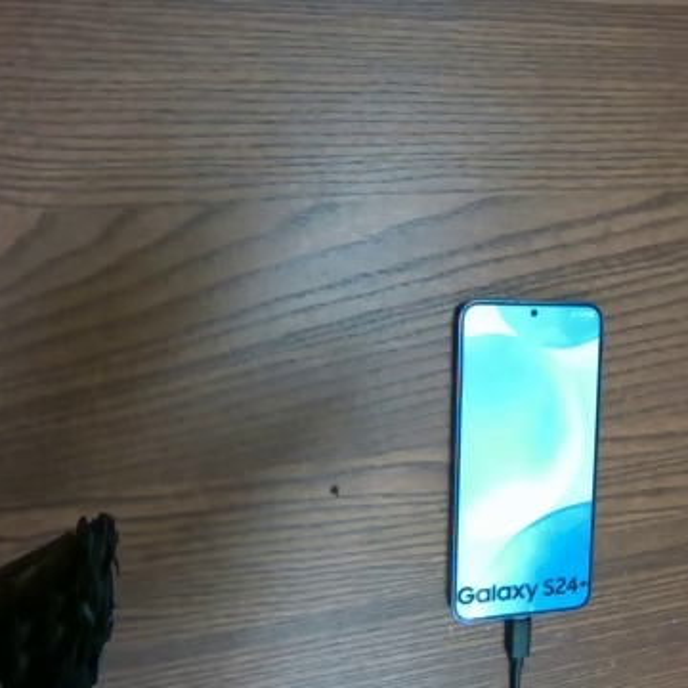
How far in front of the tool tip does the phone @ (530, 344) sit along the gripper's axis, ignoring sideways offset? around 0.201 m
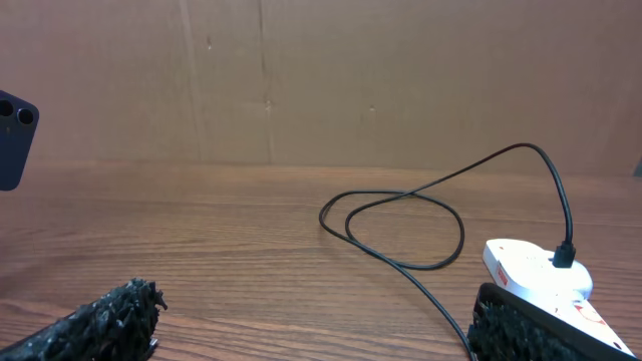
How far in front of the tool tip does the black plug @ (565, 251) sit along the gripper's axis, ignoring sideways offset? around 0.157 m
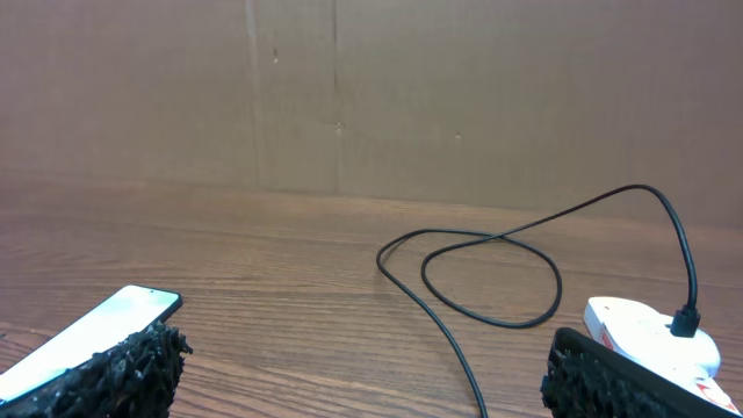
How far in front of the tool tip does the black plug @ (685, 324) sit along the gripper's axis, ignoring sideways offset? around 0.140 m
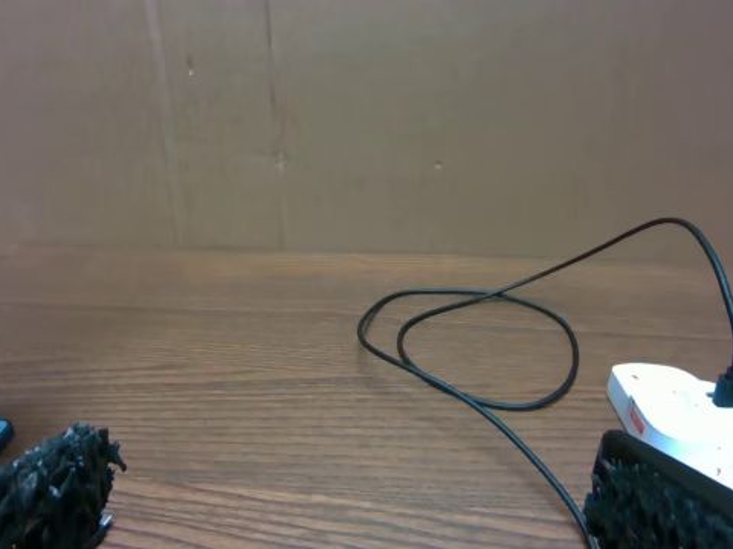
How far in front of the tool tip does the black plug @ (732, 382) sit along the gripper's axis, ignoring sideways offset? around 0.157 m
